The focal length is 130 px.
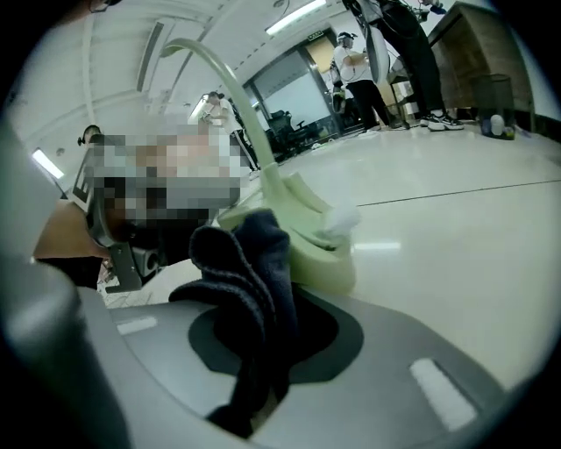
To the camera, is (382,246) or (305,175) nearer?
(382,246)

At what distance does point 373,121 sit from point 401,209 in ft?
6.800

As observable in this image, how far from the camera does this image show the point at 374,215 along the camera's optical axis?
0.186 m

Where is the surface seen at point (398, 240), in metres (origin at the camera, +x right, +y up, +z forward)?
(0.144, -0.026, 0.130)

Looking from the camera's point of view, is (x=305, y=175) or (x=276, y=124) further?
(x=276, y=124)

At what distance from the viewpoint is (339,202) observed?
0.878ft

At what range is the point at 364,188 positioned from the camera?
10.49 inches

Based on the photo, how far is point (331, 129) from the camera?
8.930 feet

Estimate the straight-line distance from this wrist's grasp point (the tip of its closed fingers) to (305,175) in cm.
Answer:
57.6

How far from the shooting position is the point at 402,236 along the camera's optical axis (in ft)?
0.428

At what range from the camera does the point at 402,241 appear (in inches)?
4.93

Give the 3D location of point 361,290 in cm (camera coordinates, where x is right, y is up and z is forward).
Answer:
(8.1, -7.2, 11.2)

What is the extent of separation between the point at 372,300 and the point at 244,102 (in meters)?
0.216

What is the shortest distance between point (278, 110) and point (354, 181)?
388.1 centimetres

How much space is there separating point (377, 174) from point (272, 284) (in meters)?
0.383

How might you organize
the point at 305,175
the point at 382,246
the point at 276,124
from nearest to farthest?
the point at 382,246 < the point at 305,175 < the point at 276,124

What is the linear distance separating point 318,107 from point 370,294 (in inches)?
147.83

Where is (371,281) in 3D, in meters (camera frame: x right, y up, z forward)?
(0.091, -0.063, 0.112)

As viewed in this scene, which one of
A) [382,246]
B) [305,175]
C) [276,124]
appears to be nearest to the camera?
[382,246]

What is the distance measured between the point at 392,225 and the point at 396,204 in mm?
56

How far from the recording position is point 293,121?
300.9 cm

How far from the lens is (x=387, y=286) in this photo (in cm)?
9.9

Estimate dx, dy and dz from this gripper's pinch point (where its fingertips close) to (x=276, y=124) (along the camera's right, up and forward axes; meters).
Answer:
(-0.093, 2.165, 2.445)

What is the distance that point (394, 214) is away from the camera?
16.6 cm
